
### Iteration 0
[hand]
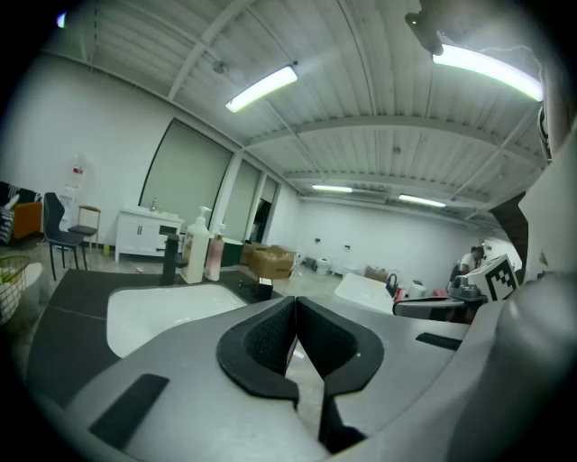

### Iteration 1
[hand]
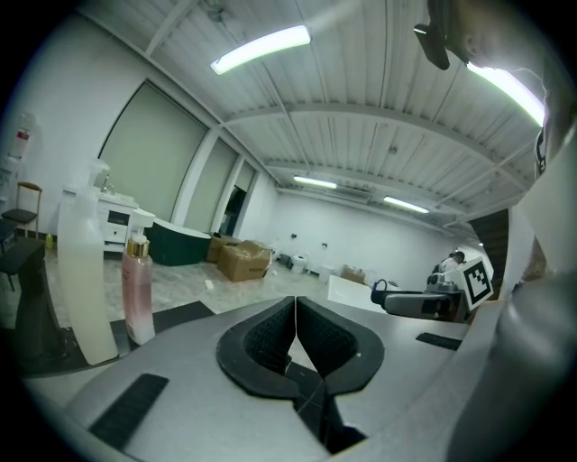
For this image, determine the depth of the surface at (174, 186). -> 2.03 m from the camera.
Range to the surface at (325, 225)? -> Roughly 4.45 m.
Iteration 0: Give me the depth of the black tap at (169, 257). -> The camera is 0.39 m from the black tap at (169, 257).
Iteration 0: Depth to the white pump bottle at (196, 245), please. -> Estimated at 0.45 m.
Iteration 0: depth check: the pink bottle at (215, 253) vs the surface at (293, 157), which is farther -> The surface at (293, 157) is further away.
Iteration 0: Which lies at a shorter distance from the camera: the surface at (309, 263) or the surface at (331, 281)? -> I'd say the surface at (331, 281).
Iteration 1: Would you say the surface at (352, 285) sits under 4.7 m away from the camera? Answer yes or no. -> yes
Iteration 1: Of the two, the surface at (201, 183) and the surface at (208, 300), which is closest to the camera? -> The surface at (208, 300), I think.
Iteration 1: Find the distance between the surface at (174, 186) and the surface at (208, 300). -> Best guess: 2.18 m.
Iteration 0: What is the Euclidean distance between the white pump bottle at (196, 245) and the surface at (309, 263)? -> approx 4.48 m
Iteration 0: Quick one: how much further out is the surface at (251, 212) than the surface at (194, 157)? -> Just about 1.53 m.
